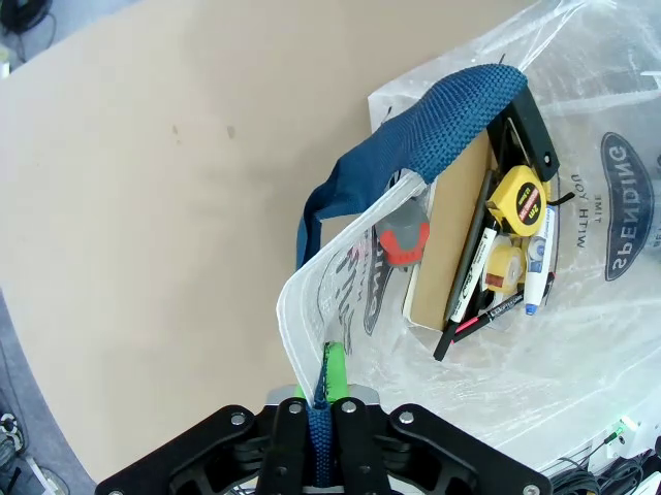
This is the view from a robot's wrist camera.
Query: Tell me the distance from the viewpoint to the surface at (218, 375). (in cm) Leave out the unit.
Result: 38.4
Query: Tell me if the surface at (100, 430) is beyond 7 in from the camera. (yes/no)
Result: Yes.
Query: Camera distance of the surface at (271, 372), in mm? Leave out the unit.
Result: 388
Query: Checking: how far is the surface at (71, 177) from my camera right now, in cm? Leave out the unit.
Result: 33.2
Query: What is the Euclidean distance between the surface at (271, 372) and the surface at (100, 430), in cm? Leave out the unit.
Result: 25.2
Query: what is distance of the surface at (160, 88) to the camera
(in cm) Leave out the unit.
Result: 32.6
